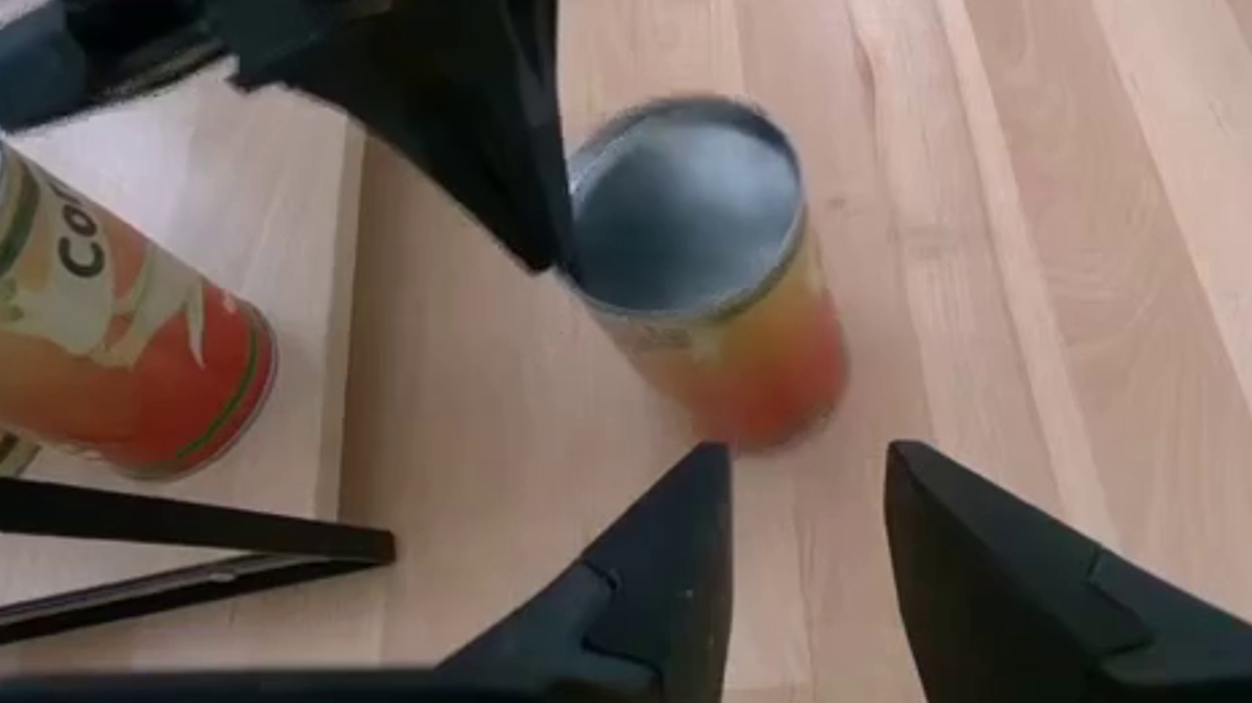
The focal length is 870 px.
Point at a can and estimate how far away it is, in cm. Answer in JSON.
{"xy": [55, 332], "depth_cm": 21.6}
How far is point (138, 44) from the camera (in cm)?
18.4
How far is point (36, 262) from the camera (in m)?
0.21
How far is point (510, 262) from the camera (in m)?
0.34
